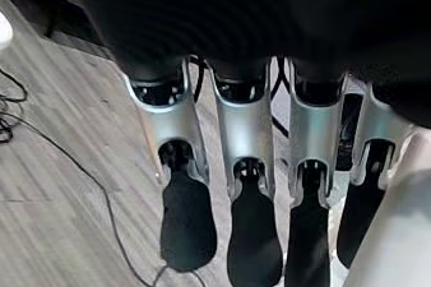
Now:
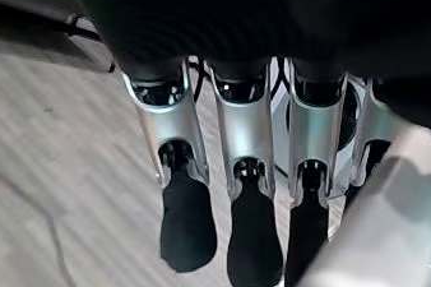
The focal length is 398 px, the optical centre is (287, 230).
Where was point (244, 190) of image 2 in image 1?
on the gripper
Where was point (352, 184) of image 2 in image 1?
on the gripper
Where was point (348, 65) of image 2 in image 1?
on the gripper
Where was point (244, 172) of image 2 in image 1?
on the gripper
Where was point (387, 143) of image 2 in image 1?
on the gripper
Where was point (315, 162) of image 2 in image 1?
on the gripper
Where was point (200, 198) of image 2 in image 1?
on the gripper
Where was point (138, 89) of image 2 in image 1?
on the gripper
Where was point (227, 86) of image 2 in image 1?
on the gripper
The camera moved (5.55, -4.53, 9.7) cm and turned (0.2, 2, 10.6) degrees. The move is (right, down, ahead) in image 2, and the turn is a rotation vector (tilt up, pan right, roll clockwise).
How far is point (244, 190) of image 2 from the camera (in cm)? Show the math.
Match in image 1: it moves with the camera, so can't triangulate
Depth ≈ 12.6 cm
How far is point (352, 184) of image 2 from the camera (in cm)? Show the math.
Match in image 1: it moves with the camera, so can't triangulate
Depth ≈ 13.1 cm
